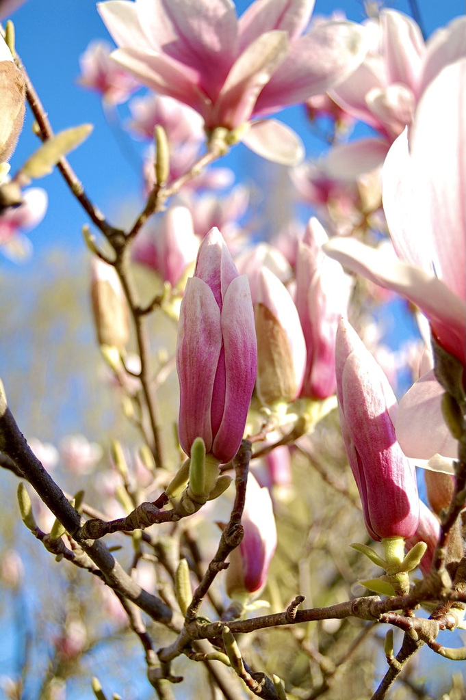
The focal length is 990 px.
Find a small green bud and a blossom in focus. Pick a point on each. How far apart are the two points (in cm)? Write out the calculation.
Small green bud: at (198, 469), depth ≈ 30.3 cm
Blossom in focus: at (214, 352), depth ≈ 31.6 cm
Gap in the image plane ≈ 3.6 cm
Depth gap = 31.6 - 30.3 = 1.3 cm
Total distance = √(gap in the image plane² + depth gap²) = √(3.6² + 1.3²) = 3.8 cm
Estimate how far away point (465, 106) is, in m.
0.265
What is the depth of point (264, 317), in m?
0.402
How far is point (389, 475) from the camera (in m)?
0.318
